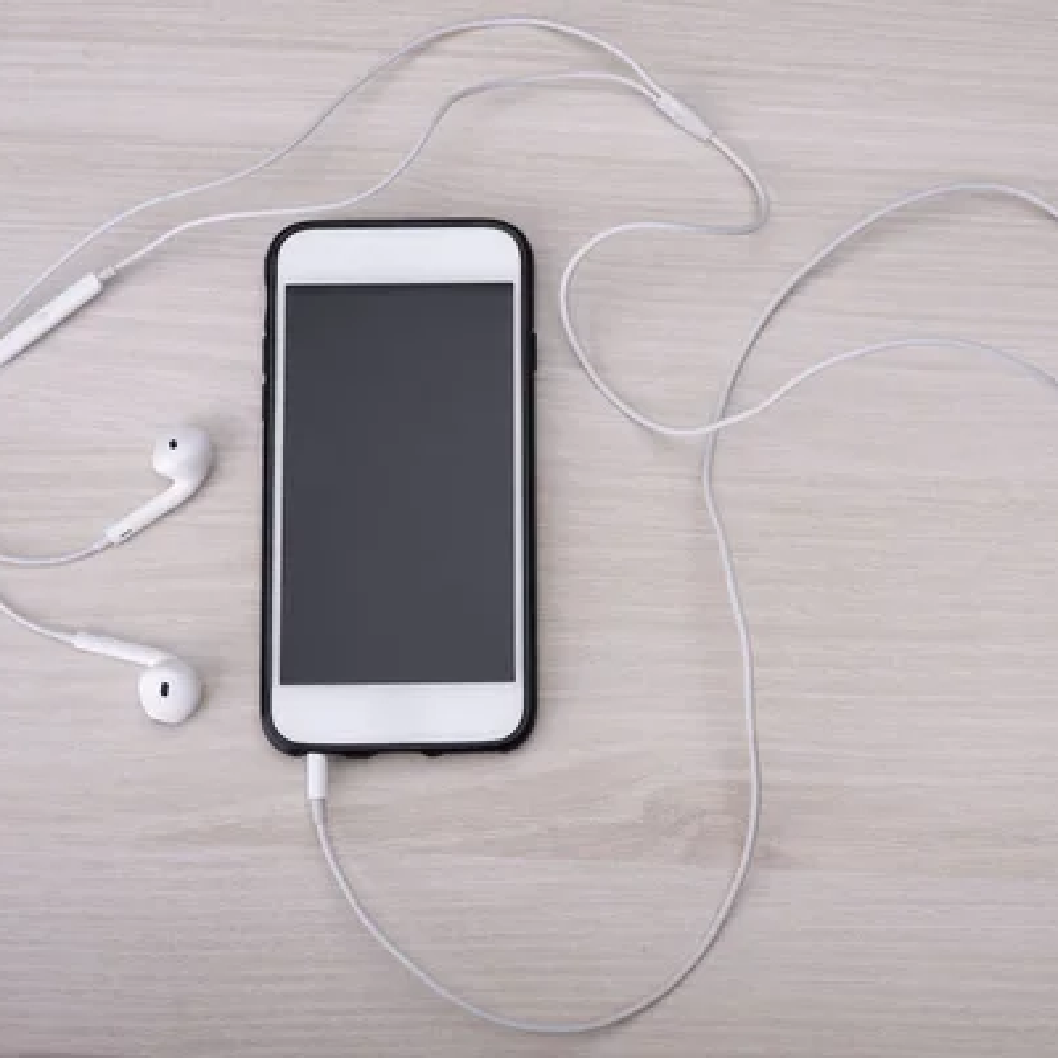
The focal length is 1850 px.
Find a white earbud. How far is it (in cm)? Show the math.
Location: (157, 678)
Endpoints: (75, 633), (197, 707)
Span in the image = √((197 − 75)² + (707 − 633)²) = 143 px
Physical span ≈ 3.7 cm
Distance from the camera = focal length × physical span / span in the image = 1850 × 3.7 / 143 = 47.9 cm
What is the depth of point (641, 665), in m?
0.49
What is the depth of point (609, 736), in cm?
48.7
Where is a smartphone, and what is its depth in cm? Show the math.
Location: (395, 490)
Endpoints: (395, 749), (406, 220)
Span in the image = √((406 − 395)² + (749 − 220)²) = 529 px
Physical span ≈ 14.1 cm
Distance from the camera = focal length × physical span / span in the image = 1850 × 14.1 / 529 = 49.3 cm
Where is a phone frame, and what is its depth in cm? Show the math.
Location: (395, 704)
Endpoints: (395, 747), (400, 223)
Span in the image = √((400 − 395)² + (747 − 223)²) = 524 px
Physical span ≈ 13.6 cm
Distance from the camera = focal length × physical span / span in the image = 1850 × 13.6 / 524 = 48.0 cm
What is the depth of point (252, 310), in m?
0.51
